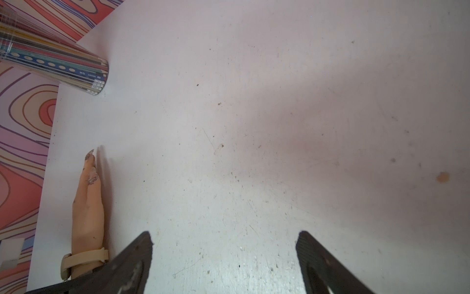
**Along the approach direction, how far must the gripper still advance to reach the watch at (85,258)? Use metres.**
It's 0.088 m.

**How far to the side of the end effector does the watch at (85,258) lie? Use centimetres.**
Just about 21.9 cm to the left.

